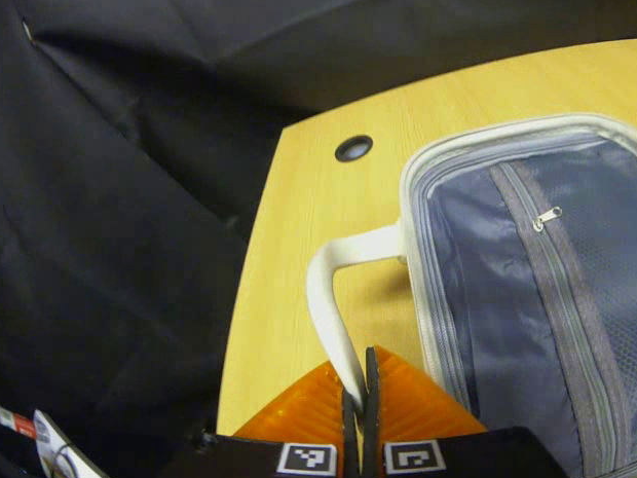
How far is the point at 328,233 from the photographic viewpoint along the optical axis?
0.302m

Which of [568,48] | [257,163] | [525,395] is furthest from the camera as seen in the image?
[257,163]

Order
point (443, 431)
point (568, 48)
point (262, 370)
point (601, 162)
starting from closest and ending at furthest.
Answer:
point (443, 431)
point (601, 162)
point (262, 370)
point (568, 48)

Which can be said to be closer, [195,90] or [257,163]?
[195,90]

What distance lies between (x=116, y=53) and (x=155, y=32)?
0.084 metres

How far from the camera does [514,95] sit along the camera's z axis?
1.000 ft

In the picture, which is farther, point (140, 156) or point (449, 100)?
point (140, 156)

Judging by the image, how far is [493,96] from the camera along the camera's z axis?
0.320 metres

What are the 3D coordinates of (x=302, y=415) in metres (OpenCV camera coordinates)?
(-0.007, 0.063, 0.088)

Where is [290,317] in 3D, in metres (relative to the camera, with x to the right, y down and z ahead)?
(-0.024, 0.072, 0.258)

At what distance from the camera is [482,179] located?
194mm

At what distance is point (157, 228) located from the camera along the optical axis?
0.521m

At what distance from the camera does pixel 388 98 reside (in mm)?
423

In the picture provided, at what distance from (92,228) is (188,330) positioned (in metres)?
0.280

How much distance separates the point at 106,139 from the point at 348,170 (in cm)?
40.9

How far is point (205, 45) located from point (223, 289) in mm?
490

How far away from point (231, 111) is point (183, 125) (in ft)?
0.317

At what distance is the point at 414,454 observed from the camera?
0.060 meters

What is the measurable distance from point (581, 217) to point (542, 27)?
38.9cm

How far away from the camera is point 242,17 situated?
348 millimetres

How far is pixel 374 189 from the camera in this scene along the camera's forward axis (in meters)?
0.315

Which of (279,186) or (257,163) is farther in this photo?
(257,163)

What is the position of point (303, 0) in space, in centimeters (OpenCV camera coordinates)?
(-3.4, -35.4, 32.2)
